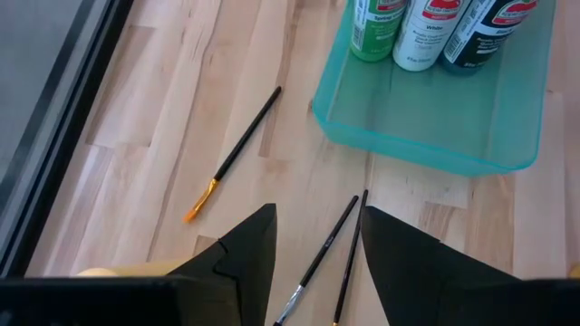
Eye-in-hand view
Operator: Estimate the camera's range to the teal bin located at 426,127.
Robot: About 31.3cm.
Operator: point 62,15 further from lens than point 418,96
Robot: Yes.
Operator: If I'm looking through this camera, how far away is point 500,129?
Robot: About 30.3cm.
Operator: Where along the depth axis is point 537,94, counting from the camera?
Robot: About 30.8cm.
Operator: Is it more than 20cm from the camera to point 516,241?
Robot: Yes.
